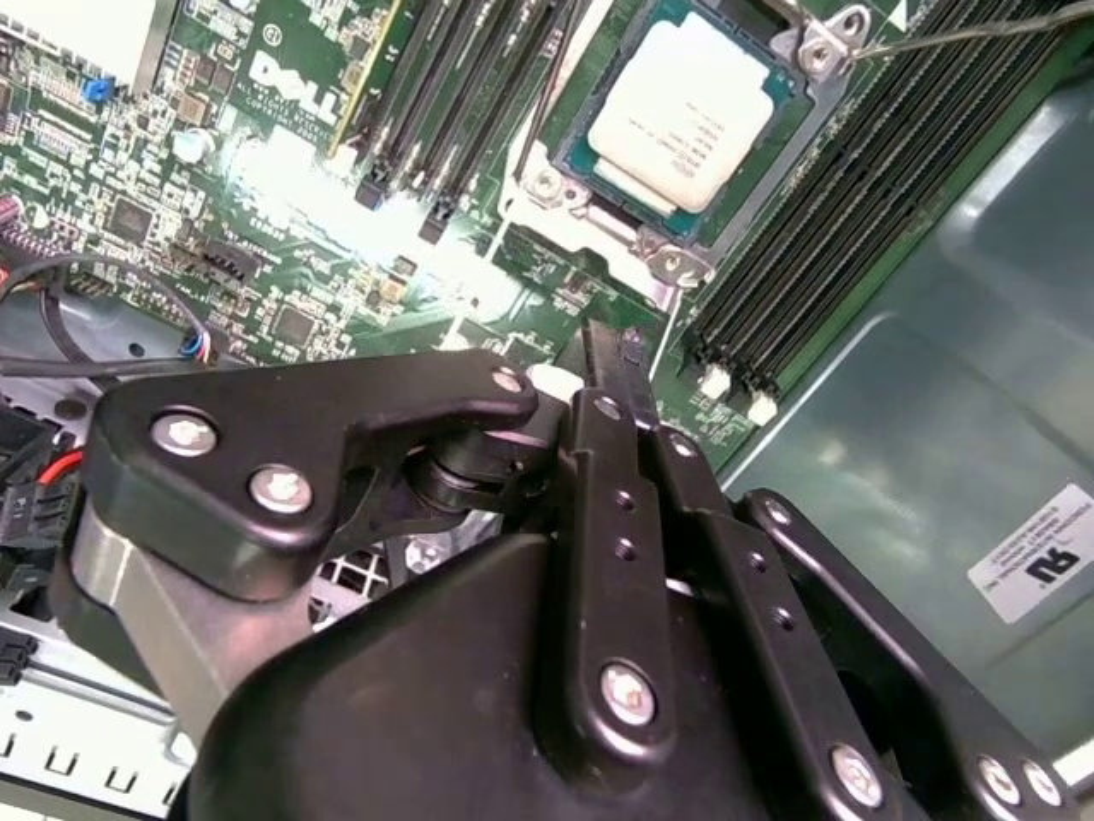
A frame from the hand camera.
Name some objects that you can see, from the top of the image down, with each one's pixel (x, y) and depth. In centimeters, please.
1. black RAM slot: [501, 24]; 18.6 cm
2. black RAM slot: [371, 118]; 19.4 cm
3. black RAM slot: [472, 159]; 20.3 cm
4. green computer motherboard: [315, 178]; 20.8 cm
5. black plastic connector: [231, 264]; 21.6 cm
6. black RAM slot: [758, 265]; 21.9 cm
7. black RAM slot: [799, 284]; 22.3 cm
8. black cable: [50, 312]; 22.3 cm
9. black RAM slot: [776, 353]; 23.4 cm
10. black cable: [154, 366]; 22.2 cm

